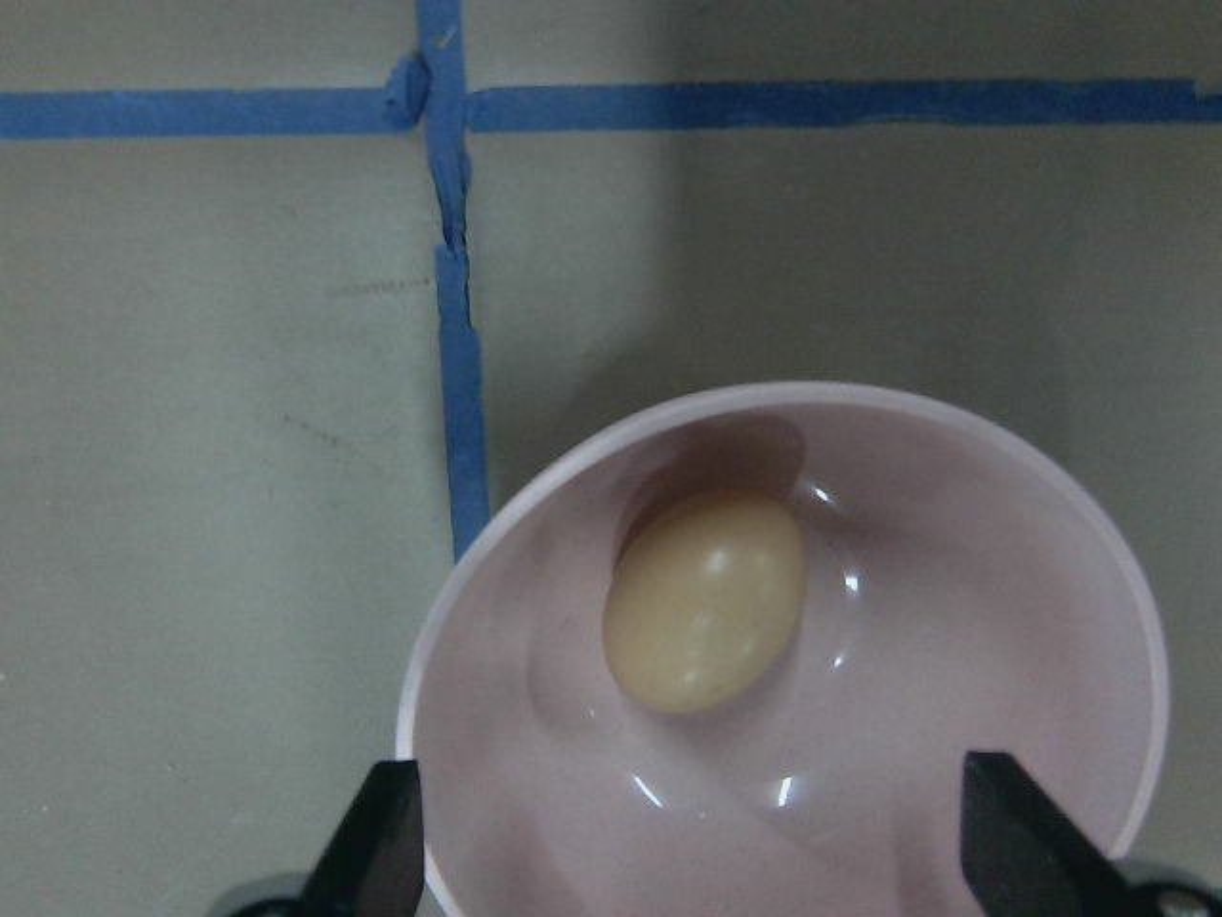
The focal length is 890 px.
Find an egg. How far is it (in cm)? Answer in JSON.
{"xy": [701, 612], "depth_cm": 19.4}
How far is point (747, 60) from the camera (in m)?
0.200
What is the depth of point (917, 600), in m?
0.223
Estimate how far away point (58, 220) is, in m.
0.203
